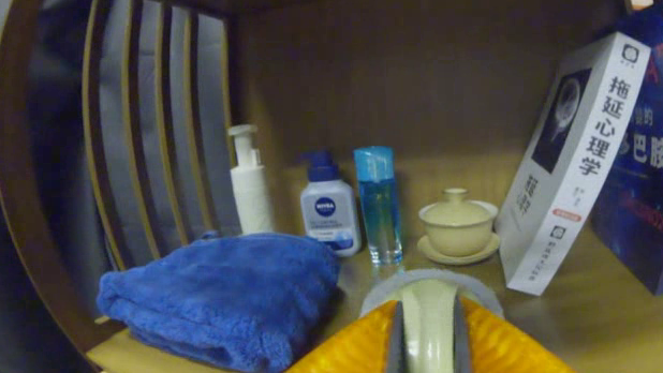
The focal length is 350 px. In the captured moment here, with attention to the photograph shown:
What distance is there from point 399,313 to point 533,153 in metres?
0.283

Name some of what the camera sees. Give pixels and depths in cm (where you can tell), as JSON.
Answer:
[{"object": "blue cap", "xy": [329, 206], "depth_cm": 38.7}, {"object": "saucer", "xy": [447, 259], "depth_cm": 32.6}, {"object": "clear blue bottle", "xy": [378, 203]}, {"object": "folded blue towel", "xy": [222, 299], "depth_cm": 22.0}, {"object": "wooden countertop", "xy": [657, 347], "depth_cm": 13.0}, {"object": "white pump bottle", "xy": [251, 181], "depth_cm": 40.6}]

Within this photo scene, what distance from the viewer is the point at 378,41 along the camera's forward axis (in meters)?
0.398

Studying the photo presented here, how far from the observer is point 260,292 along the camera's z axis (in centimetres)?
23.4

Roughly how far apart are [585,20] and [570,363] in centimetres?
42.6

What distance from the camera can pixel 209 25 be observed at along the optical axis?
0.417 m

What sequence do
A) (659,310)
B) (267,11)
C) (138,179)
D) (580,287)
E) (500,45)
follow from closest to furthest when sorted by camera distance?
(659,310)
(580,287)
(138,179)
(500,45)
(267,11)

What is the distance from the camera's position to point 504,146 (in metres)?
0.374

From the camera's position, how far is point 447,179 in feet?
1.338

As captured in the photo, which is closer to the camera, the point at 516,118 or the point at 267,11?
the point at 516,118

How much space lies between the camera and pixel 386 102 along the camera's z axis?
0.413 metres

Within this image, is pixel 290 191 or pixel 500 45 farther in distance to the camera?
pixel 290 191

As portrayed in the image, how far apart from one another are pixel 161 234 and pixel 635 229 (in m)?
0.459

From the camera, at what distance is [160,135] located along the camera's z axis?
1.152 feet

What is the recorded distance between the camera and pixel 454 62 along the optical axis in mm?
373

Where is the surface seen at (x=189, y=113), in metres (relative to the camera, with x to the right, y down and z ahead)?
(-0.174, -0.094, 0.387)

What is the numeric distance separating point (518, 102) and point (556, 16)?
14.0 centimetres

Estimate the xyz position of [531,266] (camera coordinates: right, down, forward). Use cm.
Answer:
(15.4, 7.6, 24.0)
